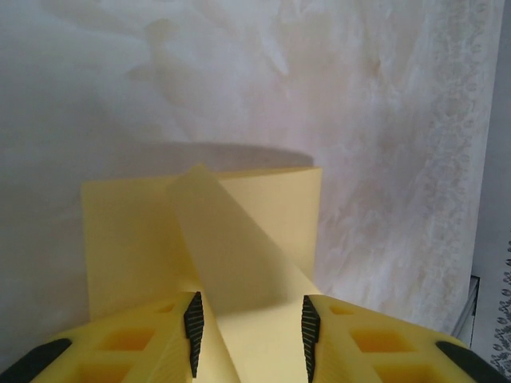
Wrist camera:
<question>Before approaching the paper at 239,239, how far must I move horizontally and vertically to be lined up (inches)?</question>
<answer>left 0.2 inches, up 0.6 inches</answer>
